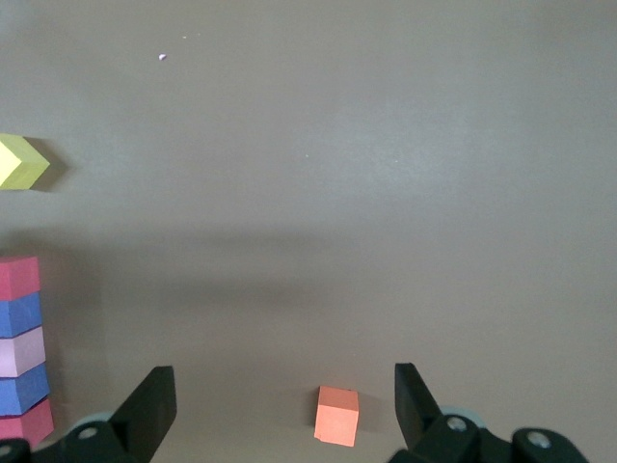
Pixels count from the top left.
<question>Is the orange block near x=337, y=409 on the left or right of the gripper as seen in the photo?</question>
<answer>Right.</answer>
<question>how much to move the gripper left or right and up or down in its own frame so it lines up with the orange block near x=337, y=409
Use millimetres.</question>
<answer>55 millimetres right, then 250 millimetres down.</answer>
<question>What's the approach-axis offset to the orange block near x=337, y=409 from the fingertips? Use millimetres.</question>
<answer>368 millimetres.</answer>
